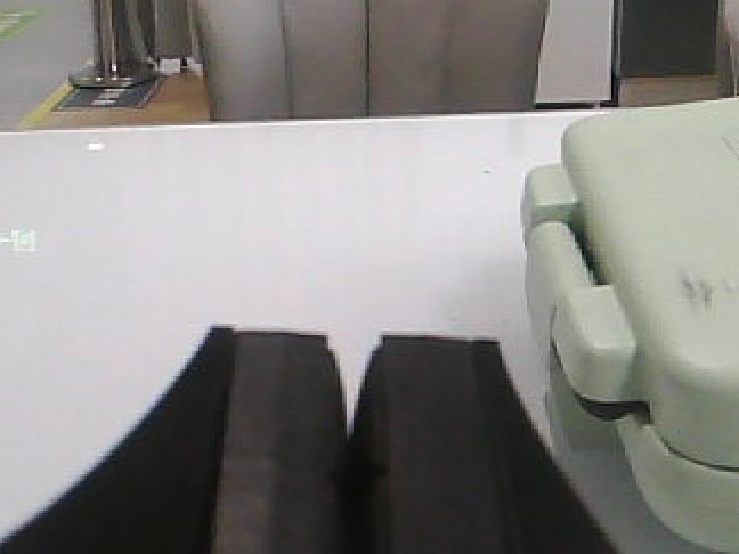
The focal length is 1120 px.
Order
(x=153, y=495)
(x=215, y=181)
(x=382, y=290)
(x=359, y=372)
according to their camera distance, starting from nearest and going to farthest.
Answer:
(x=153, y=495), (x=359, y=372), (x=382, y=290), (x=215, y=181)

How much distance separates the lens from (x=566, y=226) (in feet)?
1.632

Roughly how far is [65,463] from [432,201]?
340 mm

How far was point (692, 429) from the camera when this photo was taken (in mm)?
361

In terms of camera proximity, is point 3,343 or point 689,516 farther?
point 3,343

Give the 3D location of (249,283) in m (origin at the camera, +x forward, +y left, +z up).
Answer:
(0.644, 0.069, -0.004)

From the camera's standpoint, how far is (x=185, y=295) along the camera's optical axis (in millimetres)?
635

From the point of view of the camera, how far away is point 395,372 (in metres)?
0.107

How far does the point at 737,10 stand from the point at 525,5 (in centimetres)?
30.7

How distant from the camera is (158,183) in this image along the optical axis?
80.5 centimetres

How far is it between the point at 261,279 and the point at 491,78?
94.8cm

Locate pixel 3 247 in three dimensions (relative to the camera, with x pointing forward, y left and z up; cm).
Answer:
(70.6, 23.1, 1.9)

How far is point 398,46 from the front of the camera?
1591mm

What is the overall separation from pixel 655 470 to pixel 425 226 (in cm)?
35.0

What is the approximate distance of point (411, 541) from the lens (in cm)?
8.4

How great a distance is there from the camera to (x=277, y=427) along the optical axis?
0.328 ft

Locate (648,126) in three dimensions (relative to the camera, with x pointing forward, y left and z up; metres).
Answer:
(0.532, -0.133, 0.072)

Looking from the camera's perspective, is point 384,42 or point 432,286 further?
point 384,42

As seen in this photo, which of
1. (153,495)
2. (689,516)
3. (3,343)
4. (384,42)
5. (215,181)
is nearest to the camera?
(153,495)

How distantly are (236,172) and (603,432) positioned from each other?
434 mm

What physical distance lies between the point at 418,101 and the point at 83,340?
107.9 cm

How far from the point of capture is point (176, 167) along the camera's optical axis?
2.740 ft

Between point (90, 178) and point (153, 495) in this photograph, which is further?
point (90, 178)
